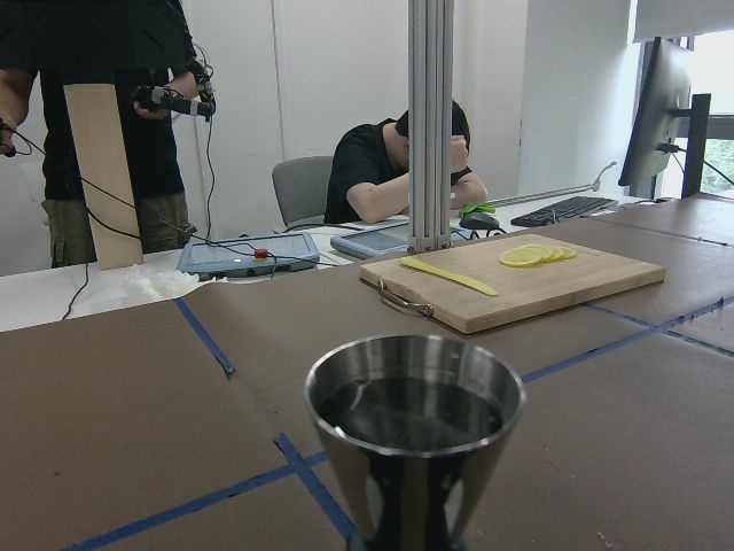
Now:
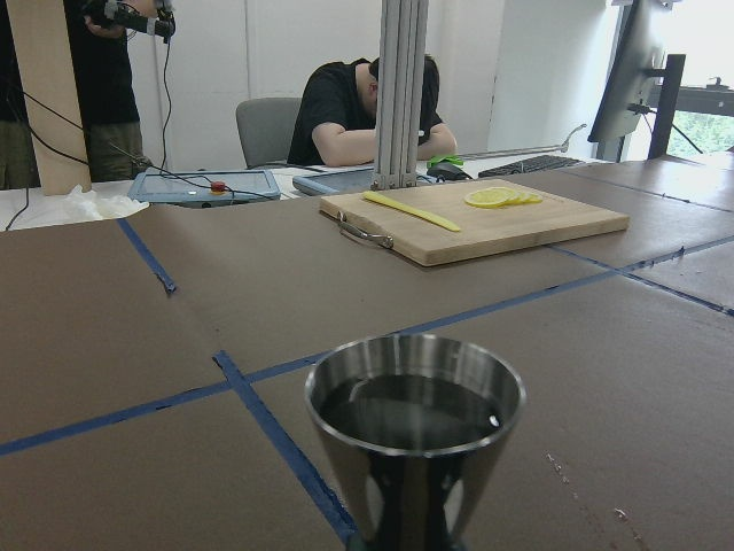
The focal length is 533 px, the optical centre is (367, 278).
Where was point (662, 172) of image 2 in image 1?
[697, 213]
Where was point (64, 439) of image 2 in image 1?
[149, 529]
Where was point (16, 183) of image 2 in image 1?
[73, 256]
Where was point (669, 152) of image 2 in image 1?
[702, 188]
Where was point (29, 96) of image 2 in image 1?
[86, 181]
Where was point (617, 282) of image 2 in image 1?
[657, 341]
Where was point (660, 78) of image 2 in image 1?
[686, 118]
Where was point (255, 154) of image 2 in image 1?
[292, 212]
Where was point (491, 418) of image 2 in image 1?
moved
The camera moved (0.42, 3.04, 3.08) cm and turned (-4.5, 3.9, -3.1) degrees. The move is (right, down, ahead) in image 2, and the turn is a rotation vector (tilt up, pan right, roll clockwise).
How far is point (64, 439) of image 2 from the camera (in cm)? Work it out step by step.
In image 1: (149, 529)
Lens distortion: small
Without the rotation = (149, 529) rotated by (4.5, -3.9, 3.1) degrees = (101, 474)
Parallax in x = 101 − 64 = 37 px
Pixels from centre = 101 − 367 = -266 px
Depth = (focal length × move right − pixels from centre × move ahead) / parallax = (533 × 0.42 − (-266) × 3.08) / 37 = (223.86 − (-819.28)) / 37 = 1043.14 / 37 = 28.2 cm
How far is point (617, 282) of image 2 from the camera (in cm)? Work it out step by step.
In image 1: (657, 341)
Lens distortion: small
Without the rotation = (657, 341) rotated by (4.5, -3.9, 3.1) degrees = (607, 311)
Parallax in y = 311 − 282 = 29 px
Pixels from centre = 311 − 278 = 33 px
Depth = (focal length × move down − pixels from centre × move ahead) / parallax = (533 × 3.04 − 33 × 3.08) / 29 = (1620.32 − 101.64) / 29 = 1518.68 / 29 = 52.4 cm
